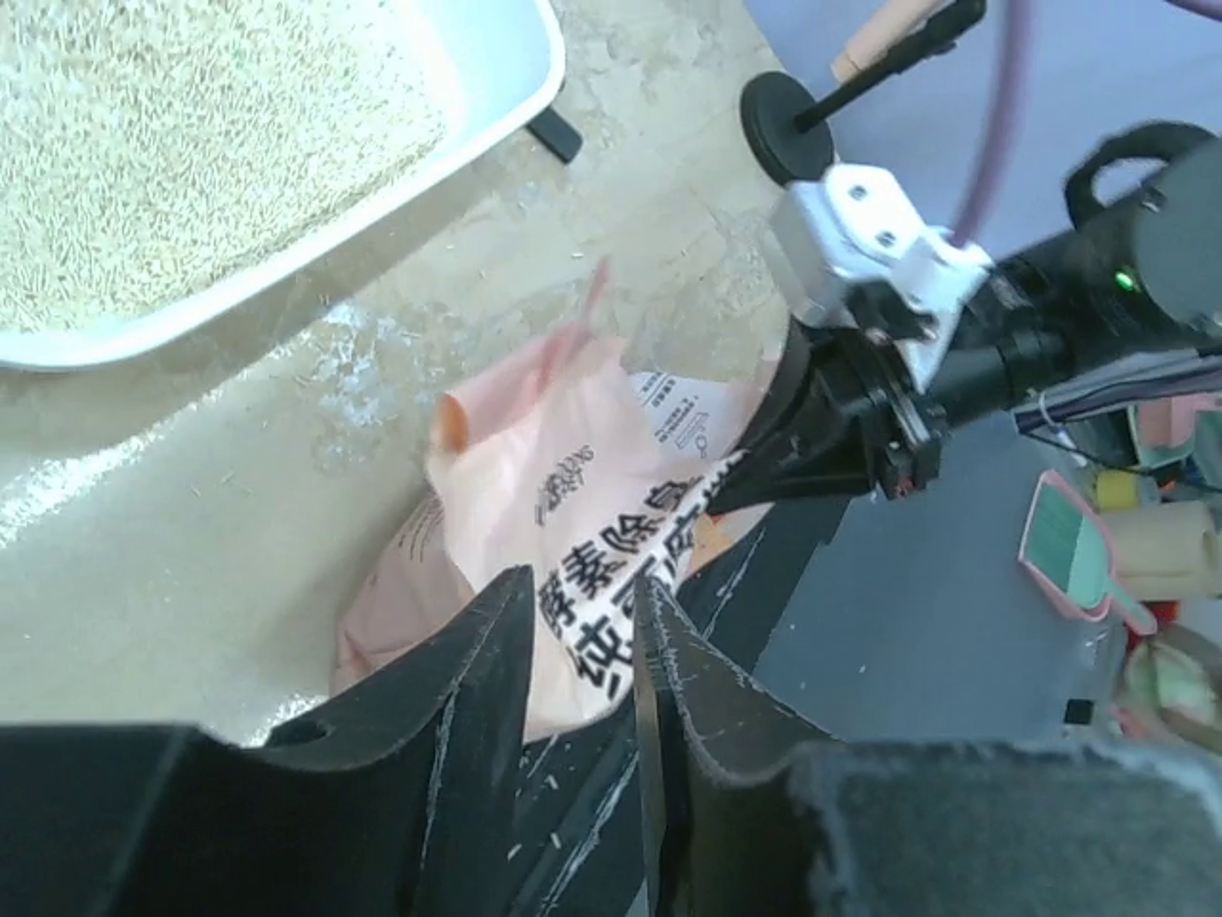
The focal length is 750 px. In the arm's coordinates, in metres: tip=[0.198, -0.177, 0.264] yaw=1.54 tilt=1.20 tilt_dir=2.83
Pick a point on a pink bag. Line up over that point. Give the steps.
Pink bag: at (554, 476)
Where the gripper would land: (280, 634)
Gap right in the picture ≈ 0.056 m
Gap up in the picture ≈ 0.054 m
Picture right, in the arm's axes = (cos(yaw), sin(yaw)) = (cos(1.54), sin(1.54)) = (0.031, 1.000)
Picture up, in the arm's axes = (-sin(yaw), cos(yaw)) = (-1.000, 0.031)
Move = gap right · picture right + gap up · picture up = 0.056 · (0.031, 1.000) + 0.054 · (-1.000, 0.031) = (-0.052, 0.058) m
Target = tip + move = (0.198, -0.177) + (-0.052, 0.058) = (0.146, -0.119) m
Length of the move = √((-0.052)² + 0.058²) = 0.078 m
Lined up to begin with (within 0.02 m)? 0.078 ≥ 0.02, so no
